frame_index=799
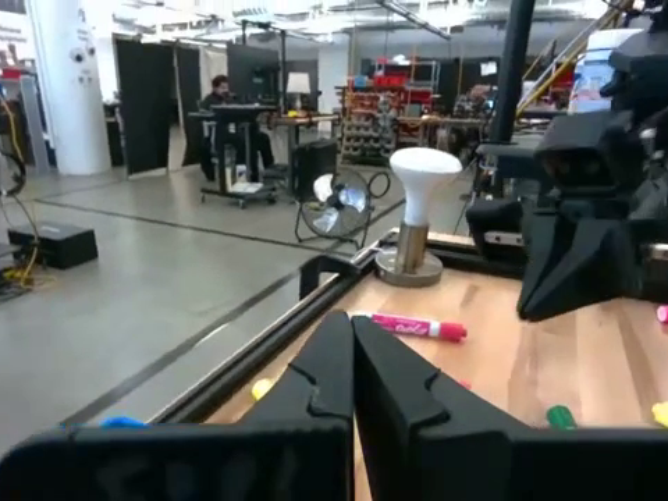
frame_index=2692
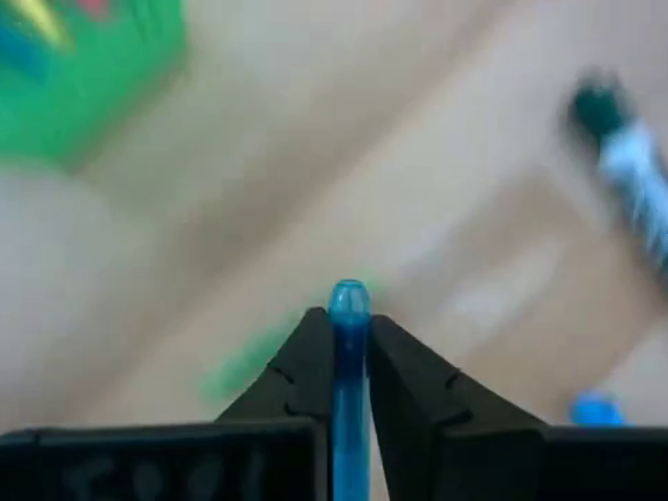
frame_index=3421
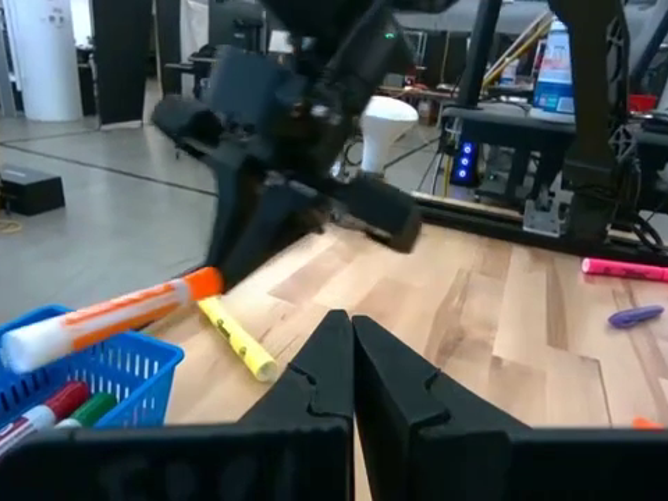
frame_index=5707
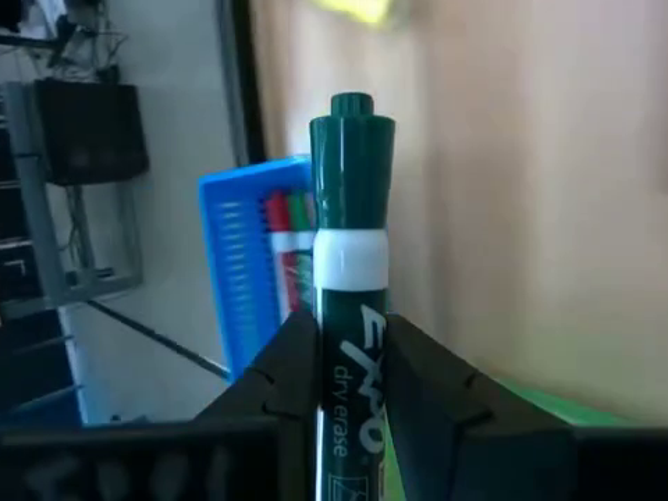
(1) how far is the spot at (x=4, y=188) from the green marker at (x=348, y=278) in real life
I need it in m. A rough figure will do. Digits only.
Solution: 2.7
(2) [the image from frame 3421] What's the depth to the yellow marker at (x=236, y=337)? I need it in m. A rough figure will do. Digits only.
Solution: 0.4
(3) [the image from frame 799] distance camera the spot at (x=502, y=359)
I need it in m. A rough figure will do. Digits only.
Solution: 0.5
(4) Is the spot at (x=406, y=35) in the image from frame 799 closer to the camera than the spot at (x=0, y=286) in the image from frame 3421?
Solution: No.
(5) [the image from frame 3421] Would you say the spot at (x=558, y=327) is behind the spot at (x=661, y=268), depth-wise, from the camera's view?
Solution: No.
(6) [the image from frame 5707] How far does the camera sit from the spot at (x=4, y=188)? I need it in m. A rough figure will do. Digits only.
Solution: 2.2
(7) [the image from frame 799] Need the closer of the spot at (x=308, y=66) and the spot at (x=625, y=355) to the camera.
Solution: spot at (x=625, y=355)
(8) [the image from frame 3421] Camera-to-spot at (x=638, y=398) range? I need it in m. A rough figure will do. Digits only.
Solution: 0.4
